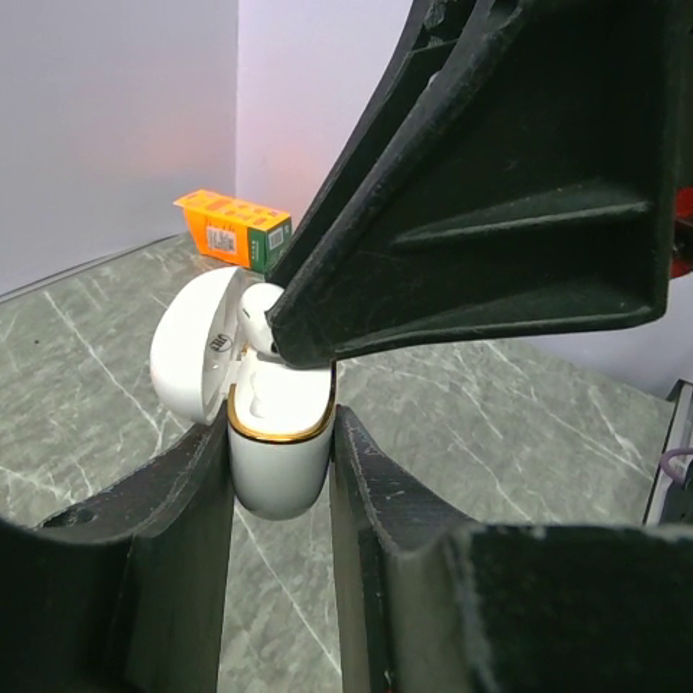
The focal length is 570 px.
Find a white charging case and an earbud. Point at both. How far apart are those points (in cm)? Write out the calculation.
White charging case: pixel (280, 407), depth ~ 11.8 cm
Earbud: pixel (259, 299), depth ~ 13.4 cm
Difference in the image plane ~ 2.5 cm
Depth difference = 13.4 - 11.8 = 1.6 cm
Total distance = sqrt(difference in the image plane**2 + depth difference**2) = sqrt(2.5**2 + 1.6**2) = 3.0 cm
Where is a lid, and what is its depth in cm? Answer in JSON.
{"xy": [198, 342], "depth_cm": 11.5}
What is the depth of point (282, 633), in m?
0.389
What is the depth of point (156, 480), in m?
0.093
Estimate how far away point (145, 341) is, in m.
0.654
